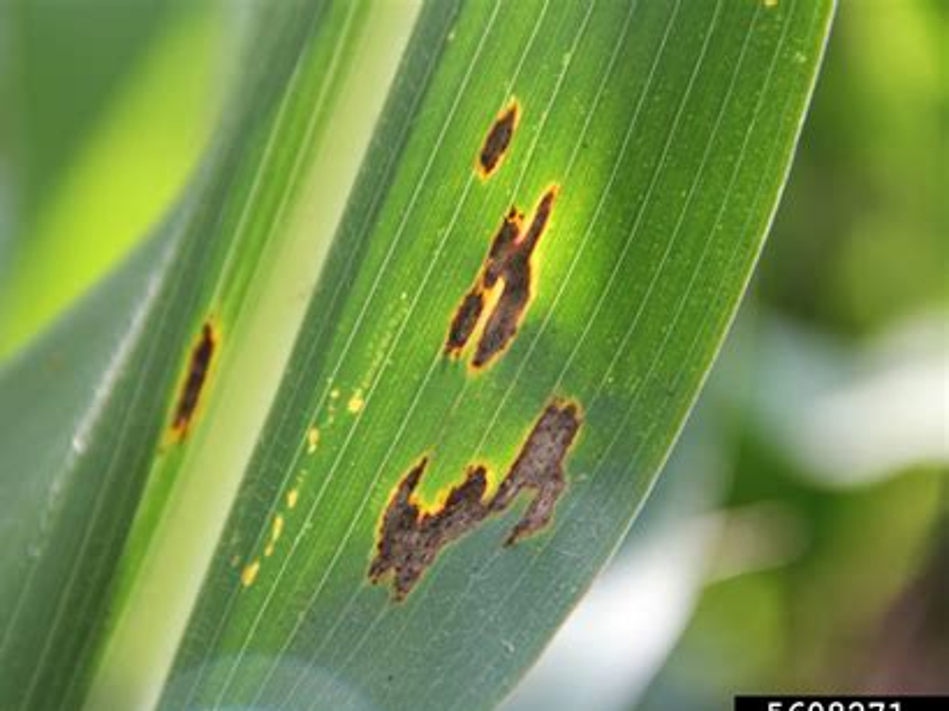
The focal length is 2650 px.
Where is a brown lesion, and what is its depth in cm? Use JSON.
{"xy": [471, 501], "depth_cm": 25.6}
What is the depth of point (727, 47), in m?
0.240
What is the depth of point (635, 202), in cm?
24.6
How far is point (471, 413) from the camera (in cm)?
25.4
